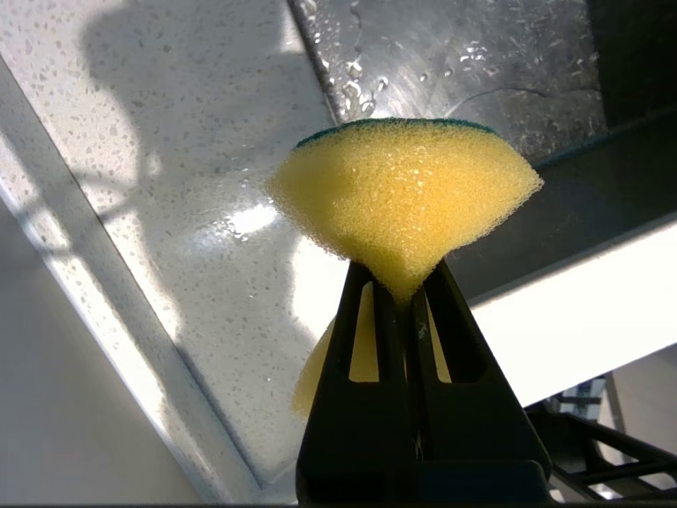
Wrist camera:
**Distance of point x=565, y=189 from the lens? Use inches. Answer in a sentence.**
The camera sees point x=565, y=189 at a depth of 16.9 in.

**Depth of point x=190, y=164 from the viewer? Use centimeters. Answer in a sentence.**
The distance from the camera to point x=190, y=164 is 29.8 cm.

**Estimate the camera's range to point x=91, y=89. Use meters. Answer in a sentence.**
Point x=91, y=89 has a depth from the camera of 0.281 m.

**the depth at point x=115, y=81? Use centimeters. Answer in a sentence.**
Measured from the camera, point x=115, y=81 is 28.1 cm away.

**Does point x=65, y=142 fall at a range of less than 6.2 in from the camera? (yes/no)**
No.

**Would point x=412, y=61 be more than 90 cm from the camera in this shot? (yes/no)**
No.

